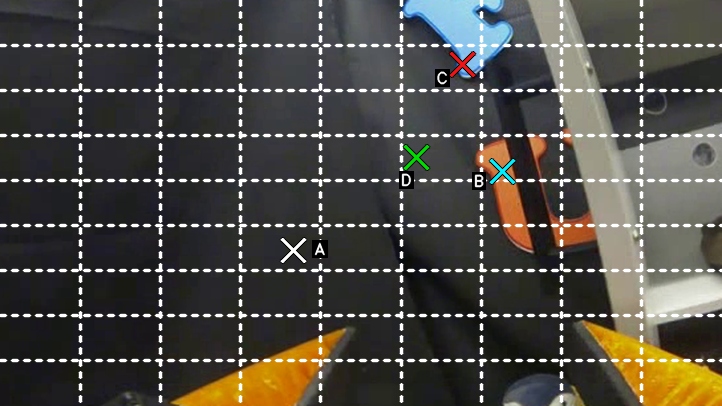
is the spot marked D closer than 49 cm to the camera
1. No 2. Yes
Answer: 1.
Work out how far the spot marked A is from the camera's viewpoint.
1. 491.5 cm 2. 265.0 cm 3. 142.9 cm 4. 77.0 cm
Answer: 4.
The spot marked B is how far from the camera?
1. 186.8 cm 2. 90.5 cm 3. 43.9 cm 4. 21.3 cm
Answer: 2.
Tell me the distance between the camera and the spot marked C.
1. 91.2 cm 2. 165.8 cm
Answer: 1.
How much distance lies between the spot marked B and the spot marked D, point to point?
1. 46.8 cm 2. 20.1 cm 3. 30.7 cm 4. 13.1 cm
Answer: 2.
